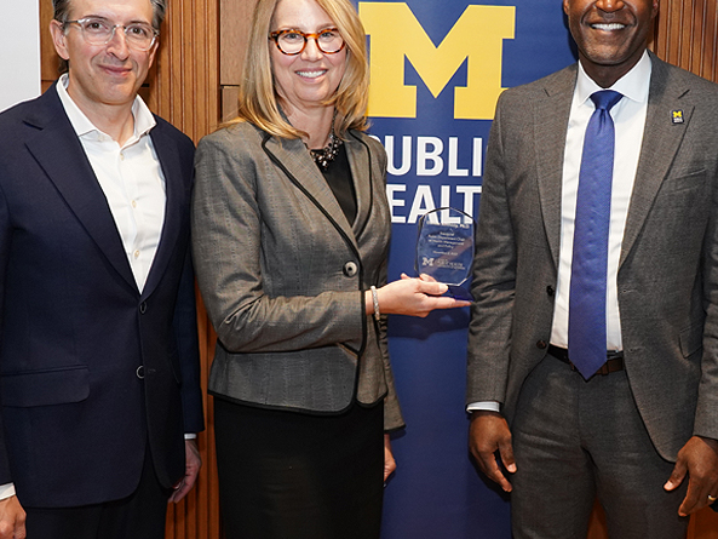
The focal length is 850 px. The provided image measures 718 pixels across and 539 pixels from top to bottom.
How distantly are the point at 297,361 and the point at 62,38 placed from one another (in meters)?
0.83

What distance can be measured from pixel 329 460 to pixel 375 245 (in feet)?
1.63

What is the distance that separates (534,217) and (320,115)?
549mm

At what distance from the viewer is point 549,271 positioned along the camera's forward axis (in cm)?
192

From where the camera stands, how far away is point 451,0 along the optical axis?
2.45 metres

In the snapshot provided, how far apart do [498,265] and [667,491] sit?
2.14ft

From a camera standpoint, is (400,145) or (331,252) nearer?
(331,252)

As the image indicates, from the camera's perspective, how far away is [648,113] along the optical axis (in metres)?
1.88

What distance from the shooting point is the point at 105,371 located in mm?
1764

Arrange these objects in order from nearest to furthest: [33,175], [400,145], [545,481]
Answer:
[33,175] → [545,481] → [400,145]

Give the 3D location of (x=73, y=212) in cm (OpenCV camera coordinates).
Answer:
(-55, -11, 170)

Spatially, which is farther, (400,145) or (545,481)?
(400,145)

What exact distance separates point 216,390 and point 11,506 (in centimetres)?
46

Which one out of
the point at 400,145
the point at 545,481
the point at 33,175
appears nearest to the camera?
the point at 33,175

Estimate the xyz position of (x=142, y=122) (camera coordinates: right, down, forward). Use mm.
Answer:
(-465, -317, 1889)

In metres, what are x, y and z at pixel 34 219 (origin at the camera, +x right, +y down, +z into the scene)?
(-0.61, -0.09, 1.68)

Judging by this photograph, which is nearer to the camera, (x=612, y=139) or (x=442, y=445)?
(x=612, y=139)

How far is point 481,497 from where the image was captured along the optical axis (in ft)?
8.68

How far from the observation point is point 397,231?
257 centimetres

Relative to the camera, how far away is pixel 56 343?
173cm

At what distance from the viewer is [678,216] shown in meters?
1.82

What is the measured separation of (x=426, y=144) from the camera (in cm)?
252

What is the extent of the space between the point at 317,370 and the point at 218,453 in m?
0.32
